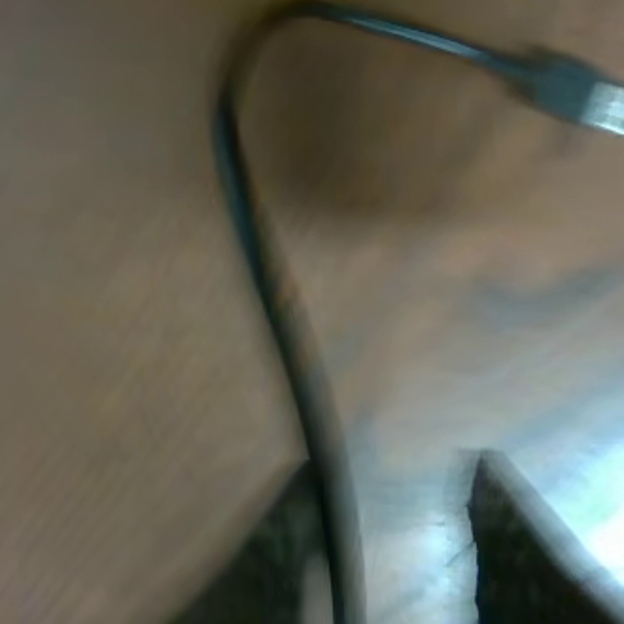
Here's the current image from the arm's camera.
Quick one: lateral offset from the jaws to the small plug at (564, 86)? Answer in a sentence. It's 53 millimetres to the right.
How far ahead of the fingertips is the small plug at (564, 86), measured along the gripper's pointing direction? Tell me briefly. Close to 114 millimetres.
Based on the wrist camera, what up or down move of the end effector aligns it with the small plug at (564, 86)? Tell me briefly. Should be 54 millimetres up.
